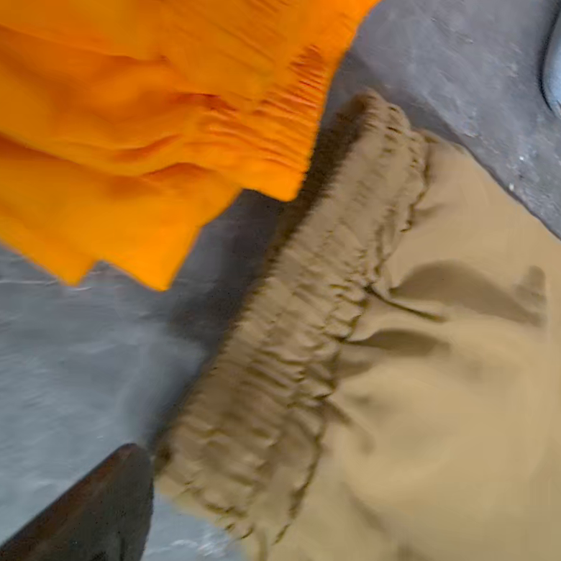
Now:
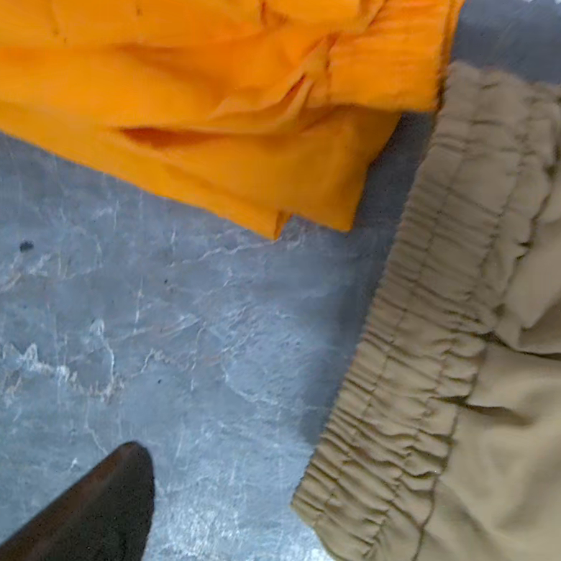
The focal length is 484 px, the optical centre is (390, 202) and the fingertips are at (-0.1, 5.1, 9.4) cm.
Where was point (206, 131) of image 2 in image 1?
[41, 150]
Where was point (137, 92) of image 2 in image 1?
out of view
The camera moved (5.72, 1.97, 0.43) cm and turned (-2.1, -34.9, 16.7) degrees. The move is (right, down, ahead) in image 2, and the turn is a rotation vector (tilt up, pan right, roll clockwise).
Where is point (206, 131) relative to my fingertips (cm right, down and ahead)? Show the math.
Same point in image 1: (41, 150)
Lens distortion: small
Without the rotation = (41, 150) rotated by (2.1, 34.9, -16.7) degrees = (377, 188)
Parallax in x = 377 − 206 = 171 px
Pixels from centre = 377 − 390 = -13 px
Depth = (focal length × move right − pixels from centre × move ahead) / parallax = (484 × 5.72 − (-13) × 0.43) / 171 = (2768.48 − (-5.59)) / 171 = 2774.07 / 171 = 16.2 cm
Right of the camera ≈ -6.2 cm
Down from the camera ≈ -2.2 cm
From the fingertips = (right, down, depth) − fingertips = (-6.2, -2.2, 16.2) − (-0.1, 5.1, 9.4) = (-6.1, -7.3, 6.8) cm
Between the fingers? no
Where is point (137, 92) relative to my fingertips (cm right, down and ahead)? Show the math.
Same point in image 1: out of view, so can't triangulate
Estimated depth ≈ 16.6 cm
Right of the camera ≈ -8.7 cm
Down from the camera ≈ -3.5 cm
From the fingertips = (right, down, depth) − fingertips = (-8.7, -3.5, 16.6) − (-0.1, 5.1, 9.4) = (-8.6, -8.6, 7.2) cm
Between the fingers? no
